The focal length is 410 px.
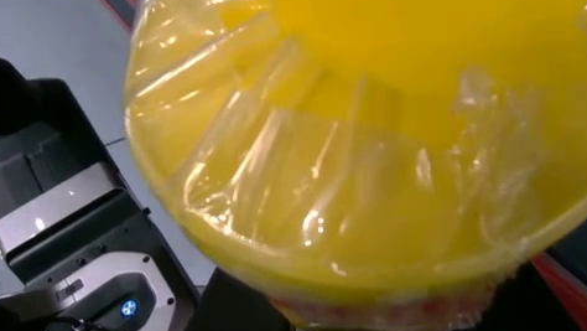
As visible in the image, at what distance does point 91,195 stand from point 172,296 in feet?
0.561

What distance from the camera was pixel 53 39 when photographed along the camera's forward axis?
2005mm

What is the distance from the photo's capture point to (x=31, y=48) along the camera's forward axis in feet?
6.629

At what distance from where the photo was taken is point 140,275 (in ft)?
1.498

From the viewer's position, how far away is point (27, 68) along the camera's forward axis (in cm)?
195.9

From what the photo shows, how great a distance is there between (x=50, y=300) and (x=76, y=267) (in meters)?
0.046

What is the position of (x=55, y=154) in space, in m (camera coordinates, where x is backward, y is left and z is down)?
(-0.555, 0.309, -0.014)

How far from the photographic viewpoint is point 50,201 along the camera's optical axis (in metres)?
0.510

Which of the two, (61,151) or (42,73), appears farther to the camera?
(42,73)

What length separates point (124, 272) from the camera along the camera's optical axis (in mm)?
458

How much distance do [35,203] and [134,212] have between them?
115 millimetres

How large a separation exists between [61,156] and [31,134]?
0.065 m

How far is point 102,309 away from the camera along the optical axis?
17.94 inches

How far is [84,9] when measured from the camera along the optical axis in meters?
2.034

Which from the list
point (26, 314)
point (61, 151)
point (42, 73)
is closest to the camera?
point (26, 314)

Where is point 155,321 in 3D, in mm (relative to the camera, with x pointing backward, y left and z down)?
(-427, 140, 160)

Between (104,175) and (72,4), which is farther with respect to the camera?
(72,4)

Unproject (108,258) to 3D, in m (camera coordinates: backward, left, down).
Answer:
(-0.472, 0.205, 0.104)

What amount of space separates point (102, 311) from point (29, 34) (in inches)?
82.81

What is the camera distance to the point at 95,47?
1.888 metres

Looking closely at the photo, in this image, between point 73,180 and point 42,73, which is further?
point 42,73

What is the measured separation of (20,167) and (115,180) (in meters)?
0.134

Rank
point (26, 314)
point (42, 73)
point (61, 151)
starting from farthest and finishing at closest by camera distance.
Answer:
point (42, 73), point (61, 151), point (26, 314)
